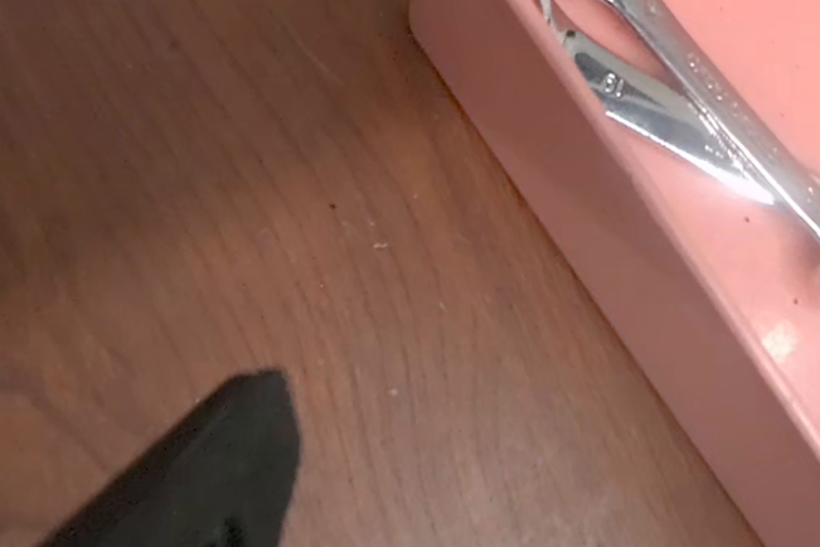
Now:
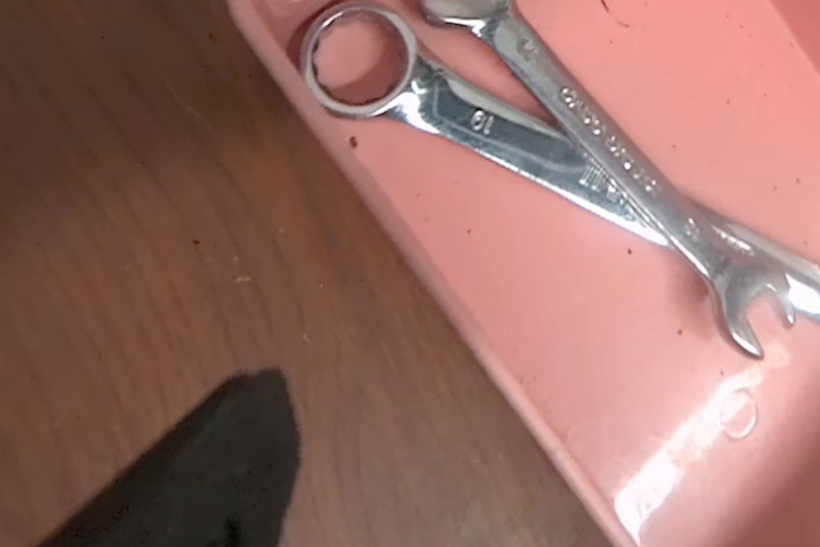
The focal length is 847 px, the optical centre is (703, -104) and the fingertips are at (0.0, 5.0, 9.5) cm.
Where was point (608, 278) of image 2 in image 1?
[730, 245]
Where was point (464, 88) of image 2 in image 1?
[595, 49]
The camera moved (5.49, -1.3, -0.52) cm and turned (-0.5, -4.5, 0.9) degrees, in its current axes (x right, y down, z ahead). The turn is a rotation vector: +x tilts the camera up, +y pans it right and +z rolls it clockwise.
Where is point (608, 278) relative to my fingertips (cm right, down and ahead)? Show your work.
Match in image 1: (730, 245)
Lens distortion: small
Without the rotation = (730, 245) rotated by (0.5, 4.5, -0.9) degrees = (802, 237)
Shift in x = 802 - 608 = 194 px
Pixels from centre = 802 - 703 = 99 px
Depth = (focal length * move right - pixels from centre * move ahead) / shift = (847 * 5.49 - 99 * (-0.52)) / 194 = (4650.03 - (-51.48)) / 194 = 4701.51 / 194 = 24.2 cm
Right of the camera: about -2.7 cm
Down from the camera: about 10.2 cm
Offset = (right, down, depth) - fingertips = (-2.7, 10.2, 24.2) - (0.0, 5.0, 9.5) = (-2.7, 5.2, 14.7) cm
Would the fingertips close on that exact spot? no
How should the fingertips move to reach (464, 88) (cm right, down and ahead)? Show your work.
Match in image 1: (595, 49)
Lens distortion: small
Without the rotation = (595, 49) rotated by (0.5, 4.5, -0.9) degrees = (665, 42)
Shift in x = 665 - 464 = 201 px
Pixels from centre = 665 - 703 = -38 px
Depth = (focal length * move right - pixels from centre * move ahead) / shift = (847 * 5.49 - (-38) * (-0.52)) / 201 = (4650.03 - 19.76) / 201 = 4630.27 / 201 = 23.0 cm
Right of the camera: about -6.5 cm
Down from the camera: about 4.9 cm
Offset = (right, down, depth) - fingertips = (-6.5, 4.9, 23.0) - (0.0, 5.0, 9.5) = (-6.5, -0.1, 13.5) cm
Would the fingertips close on that exact spot? no
